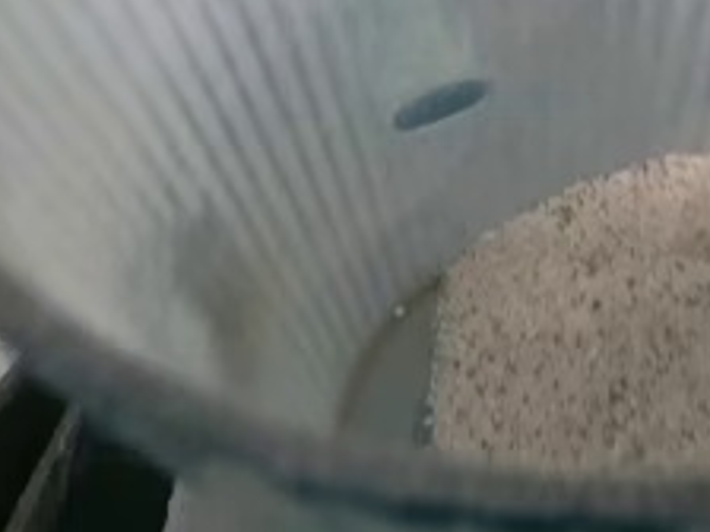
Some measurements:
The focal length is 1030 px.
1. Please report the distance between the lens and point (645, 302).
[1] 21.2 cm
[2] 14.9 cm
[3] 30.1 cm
2
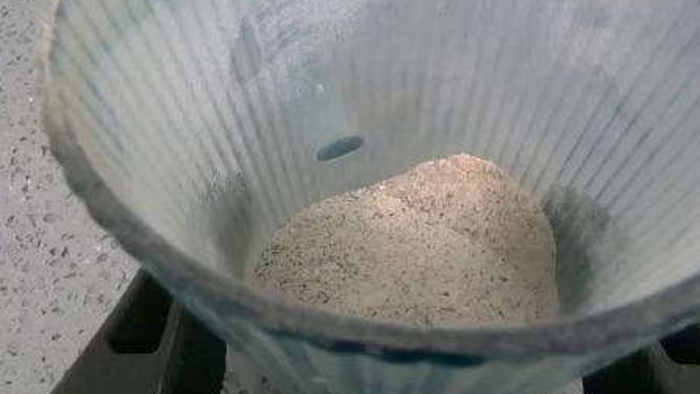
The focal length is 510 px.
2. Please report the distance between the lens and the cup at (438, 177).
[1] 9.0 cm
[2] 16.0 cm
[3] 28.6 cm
2
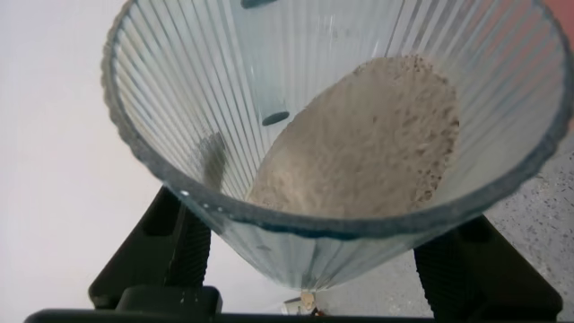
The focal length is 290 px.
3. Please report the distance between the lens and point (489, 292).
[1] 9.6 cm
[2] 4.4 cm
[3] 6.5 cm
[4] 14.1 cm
3
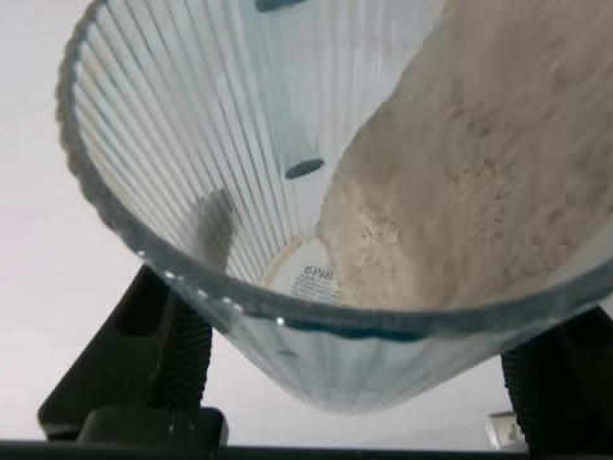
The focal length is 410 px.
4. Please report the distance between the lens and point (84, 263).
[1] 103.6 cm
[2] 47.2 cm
2
